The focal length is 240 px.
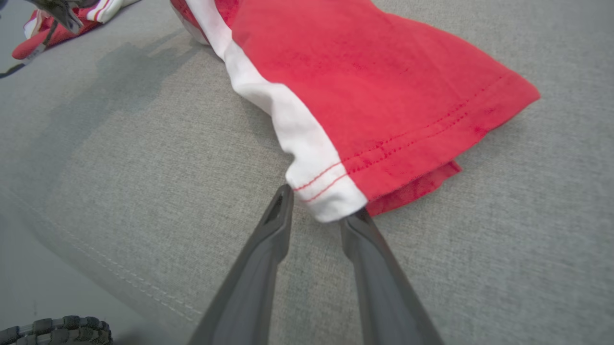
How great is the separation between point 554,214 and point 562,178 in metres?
0.020

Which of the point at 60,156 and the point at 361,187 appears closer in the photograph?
the point at 361,187

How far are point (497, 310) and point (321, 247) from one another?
7.3 centimetres

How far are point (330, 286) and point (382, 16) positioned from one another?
137mm

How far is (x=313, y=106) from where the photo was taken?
4.02 inches

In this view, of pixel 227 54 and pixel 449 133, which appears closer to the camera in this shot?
pixel 449 133

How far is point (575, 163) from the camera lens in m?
0.108

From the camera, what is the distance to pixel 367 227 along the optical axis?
7.6cm

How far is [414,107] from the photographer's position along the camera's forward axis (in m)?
0.108

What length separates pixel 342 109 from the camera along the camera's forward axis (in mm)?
103

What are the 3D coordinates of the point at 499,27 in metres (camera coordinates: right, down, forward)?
(0.143, -0.109, 0.171)

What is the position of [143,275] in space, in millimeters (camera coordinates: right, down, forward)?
(-92, 57, 130)

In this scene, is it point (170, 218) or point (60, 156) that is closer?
point (170, 218)

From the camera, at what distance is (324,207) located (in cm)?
8.7

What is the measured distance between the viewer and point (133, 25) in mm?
300

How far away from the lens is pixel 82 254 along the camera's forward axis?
0.146m

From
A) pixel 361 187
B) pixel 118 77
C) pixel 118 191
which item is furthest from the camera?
pixel 118 77

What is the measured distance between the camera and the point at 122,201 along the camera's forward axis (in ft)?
0.506

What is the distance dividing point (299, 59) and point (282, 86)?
0.079ft

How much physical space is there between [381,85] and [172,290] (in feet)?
0.489

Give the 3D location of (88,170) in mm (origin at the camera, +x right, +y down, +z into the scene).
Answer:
(-167, -2, 175)

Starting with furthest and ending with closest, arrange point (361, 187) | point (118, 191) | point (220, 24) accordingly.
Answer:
point (220, 24), point (118, 191), point (361, 187)

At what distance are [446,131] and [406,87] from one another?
2.8 cm
